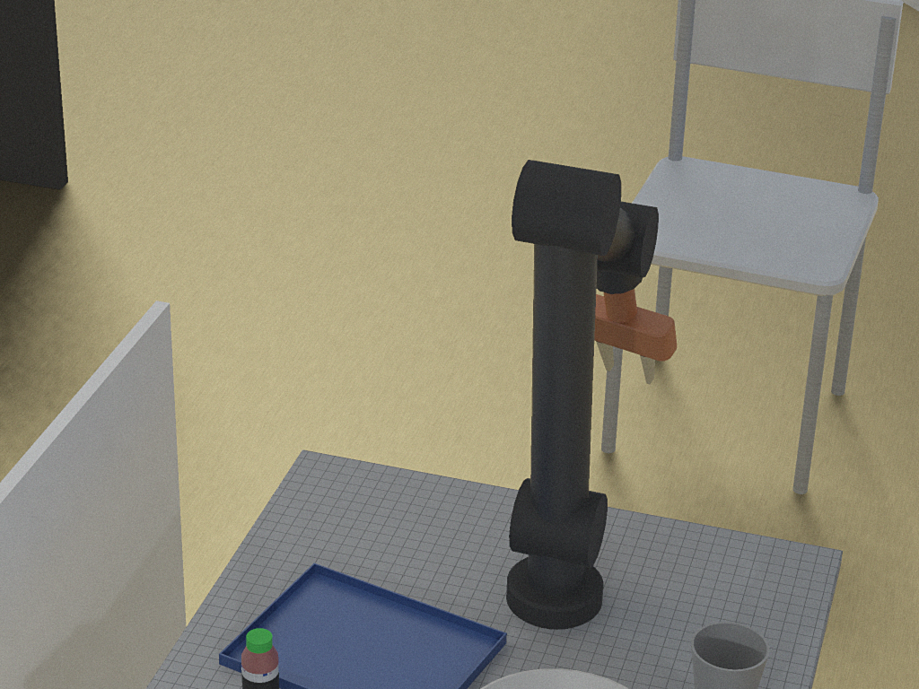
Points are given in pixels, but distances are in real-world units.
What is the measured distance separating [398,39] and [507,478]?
216.1 centimetres

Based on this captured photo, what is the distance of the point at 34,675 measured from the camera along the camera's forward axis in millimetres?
2689

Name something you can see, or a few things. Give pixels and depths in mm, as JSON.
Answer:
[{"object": "bottle", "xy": [259, 661], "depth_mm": 2457}]

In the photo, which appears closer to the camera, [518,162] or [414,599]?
[414,599]

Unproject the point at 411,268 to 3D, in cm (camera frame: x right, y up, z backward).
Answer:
(-10.8, 17.0, -478.3)

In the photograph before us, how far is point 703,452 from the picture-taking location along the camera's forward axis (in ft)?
13.678

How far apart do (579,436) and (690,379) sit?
1.929m

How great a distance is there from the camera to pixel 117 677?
2968mm

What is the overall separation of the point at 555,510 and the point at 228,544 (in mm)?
1419

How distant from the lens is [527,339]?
4.526m

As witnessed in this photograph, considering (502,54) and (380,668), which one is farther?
(502,54)

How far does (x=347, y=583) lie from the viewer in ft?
8.854

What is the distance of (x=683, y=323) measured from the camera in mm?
4602

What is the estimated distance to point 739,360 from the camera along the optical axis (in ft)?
14.681

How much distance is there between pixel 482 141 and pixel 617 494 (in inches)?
61.68

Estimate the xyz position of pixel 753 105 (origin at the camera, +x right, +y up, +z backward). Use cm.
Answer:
(77.0, 62.7, -559.6)

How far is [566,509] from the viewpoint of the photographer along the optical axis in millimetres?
2566

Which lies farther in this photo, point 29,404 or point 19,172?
point 19,172
